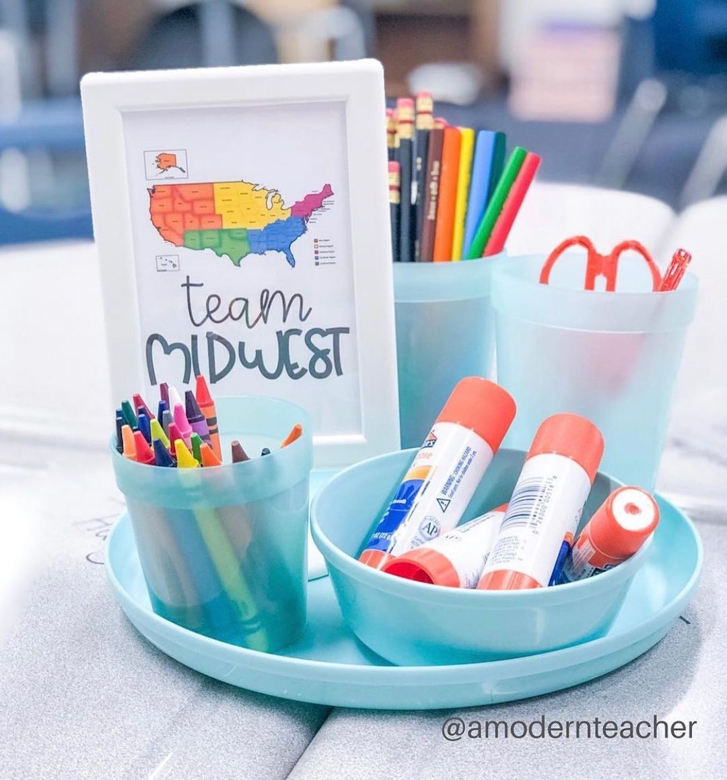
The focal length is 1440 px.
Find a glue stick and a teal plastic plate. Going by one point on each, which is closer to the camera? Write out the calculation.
Glue stick: at (444, 470), depth ≈ 63.4 cm
Teal plastic plate: at (419, 689), depth ≈ 56.9 cm
Compare the depths: 56.9 < 63.4
Closer to the camera: teal plastic plate
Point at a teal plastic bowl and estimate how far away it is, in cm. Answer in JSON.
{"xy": [446, 608], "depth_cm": 55.9}
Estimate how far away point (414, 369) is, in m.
0.752
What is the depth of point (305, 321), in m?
0.713
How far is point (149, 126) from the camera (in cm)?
69.3
